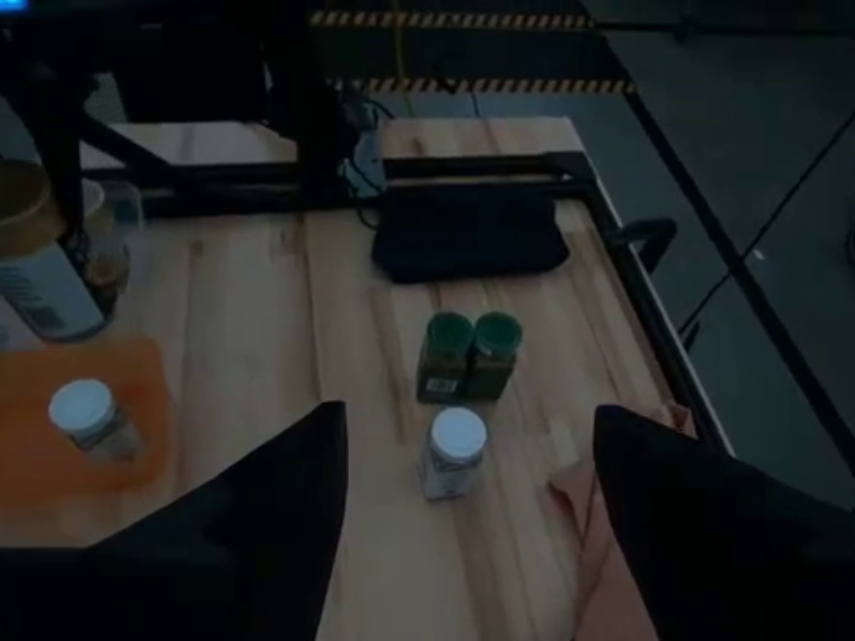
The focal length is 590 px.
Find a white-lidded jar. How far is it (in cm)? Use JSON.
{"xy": [88, 413], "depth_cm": 45.2}
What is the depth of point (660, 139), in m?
2.440
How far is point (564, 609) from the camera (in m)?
0.515
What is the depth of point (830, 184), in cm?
237.9
